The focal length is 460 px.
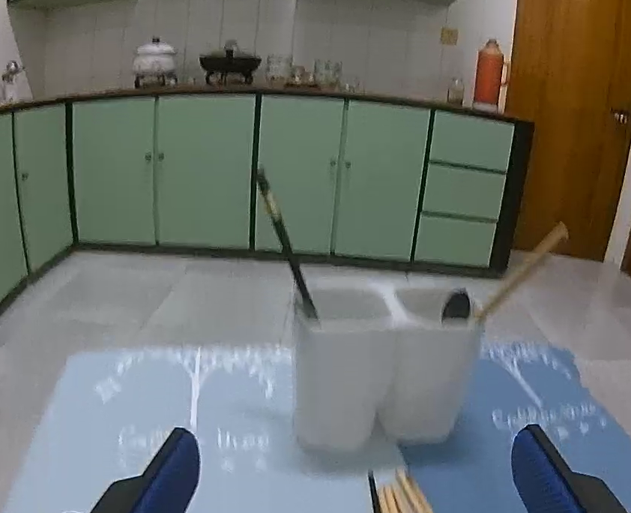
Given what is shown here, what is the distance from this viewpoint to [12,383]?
3.726 ft

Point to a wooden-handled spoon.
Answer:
(513, 275)

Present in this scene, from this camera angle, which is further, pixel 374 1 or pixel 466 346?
pixel 374 1

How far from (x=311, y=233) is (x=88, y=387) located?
1.700 meters

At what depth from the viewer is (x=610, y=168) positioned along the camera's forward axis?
7.799 ft

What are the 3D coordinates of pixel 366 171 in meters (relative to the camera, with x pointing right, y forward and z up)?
(0.214, 1.956, 0.369)

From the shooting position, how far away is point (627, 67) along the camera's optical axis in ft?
7.033

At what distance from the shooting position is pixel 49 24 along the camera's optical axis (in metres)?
2.218

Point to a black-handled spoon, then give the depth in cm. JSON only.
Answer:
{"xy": [285, 244], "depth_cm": 36.2}

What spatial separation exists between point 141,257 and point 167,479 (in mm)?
2165

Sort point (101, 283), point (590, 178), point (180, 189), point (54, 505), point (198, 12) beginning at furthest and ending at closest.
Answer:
point (590, 178) > point (198, 12) > point (180, 189) > point (101, 283) > point (54, 505)

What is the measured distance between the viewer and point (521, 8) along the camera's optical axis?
6.894 ft

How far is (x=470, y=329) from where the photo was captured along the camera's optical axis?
0.324 meters

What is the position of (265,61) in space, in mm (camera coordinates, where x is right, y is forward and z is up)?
(-275, 2274, 1031)

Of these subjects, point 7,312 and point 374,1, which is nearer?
point 7,312

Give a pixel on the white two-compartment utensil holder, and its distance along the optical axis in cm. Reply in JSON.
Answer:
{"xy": [381, 373], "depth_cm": 33.6}

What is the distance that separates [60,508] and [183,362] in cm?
21.2

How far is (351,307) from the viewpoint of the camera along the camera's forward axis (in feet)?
1.215

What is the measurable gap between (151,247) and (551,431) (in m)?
2.045

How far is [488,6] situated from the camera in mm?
2117
